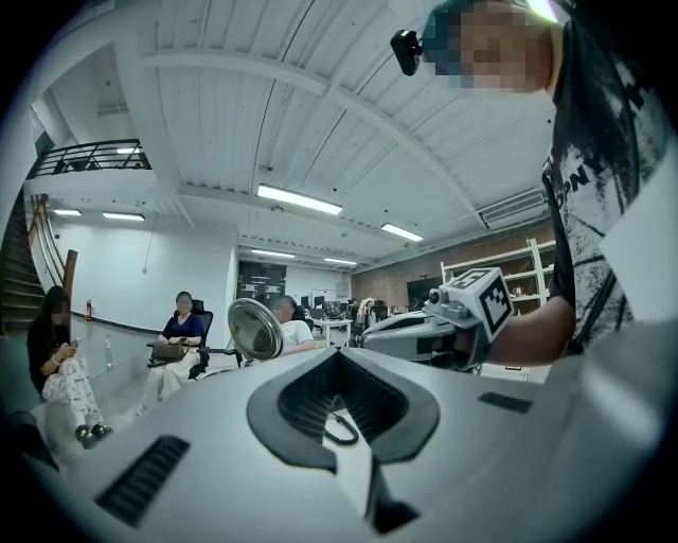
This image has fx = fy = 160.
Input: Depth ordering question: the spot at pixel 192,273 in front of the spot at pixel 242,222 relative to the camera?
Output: Yes
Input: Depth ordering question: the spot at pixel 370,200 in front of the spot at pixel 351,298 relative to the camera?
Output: Yes
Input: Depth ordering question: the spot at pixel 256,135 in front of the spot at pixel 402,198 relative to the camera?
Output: Yes
